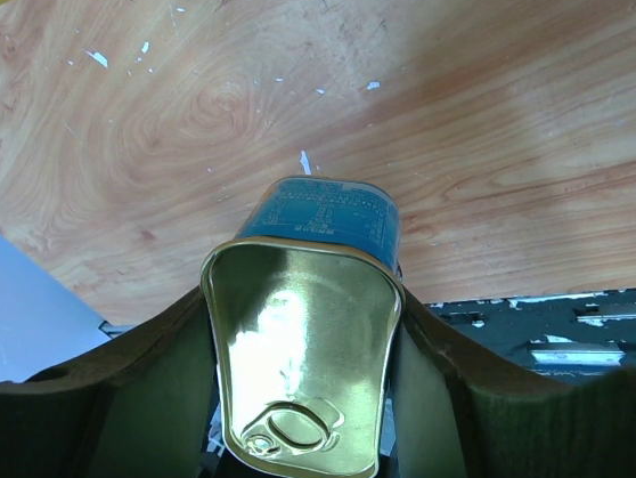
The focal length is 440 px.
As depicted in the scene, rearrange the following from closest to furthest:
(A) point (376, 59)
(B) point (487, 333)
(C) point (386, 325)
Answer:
(C) point (386, 325), (A) point (376, 59), (B) point (487, 333)

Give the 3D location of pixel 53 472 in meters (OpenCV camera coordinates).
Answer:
(-0.035, 0.031, 0.059)

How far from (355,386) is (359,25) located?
131 millimetres

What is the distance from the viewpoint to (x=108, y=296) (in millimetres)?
575

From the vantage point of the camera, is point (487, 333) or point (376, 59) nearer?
point (376, 59)

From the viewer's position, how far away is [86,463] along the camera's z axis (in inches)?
2.48

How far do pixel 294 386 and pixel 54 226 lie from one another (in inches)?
17.64

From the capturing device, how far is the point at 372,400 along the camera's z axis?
13.5cm

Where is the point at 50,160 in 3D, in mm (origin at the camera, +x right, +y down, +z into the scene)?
(-224, -66, 370)

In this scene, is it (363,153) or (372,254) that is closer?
(372,254)

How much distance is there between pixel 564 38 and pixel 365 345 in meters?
0.117

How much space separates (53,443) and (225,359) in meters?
0.082

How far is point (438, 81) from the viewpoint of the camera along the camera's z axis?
0.170 m

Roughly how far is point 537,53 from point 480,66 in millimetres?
19

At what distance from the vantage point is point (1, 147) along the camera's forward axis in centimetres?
39.7

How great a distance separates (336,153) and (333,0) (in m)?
0.073

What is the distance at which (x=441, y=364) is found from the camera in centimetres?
8.1

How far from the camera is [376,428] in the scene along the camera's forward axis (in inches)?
5.60

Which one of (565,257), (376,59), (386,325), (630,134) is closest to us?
(386,325)

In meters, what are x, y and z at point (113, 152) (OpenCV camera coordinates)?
(-0.146, -0.062, 0.317)

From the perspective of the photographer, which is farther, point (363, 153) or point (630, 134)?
point (363, 153)

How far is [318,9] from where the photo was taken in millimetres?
171

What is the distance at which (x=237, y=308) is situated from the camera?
0.406 feet
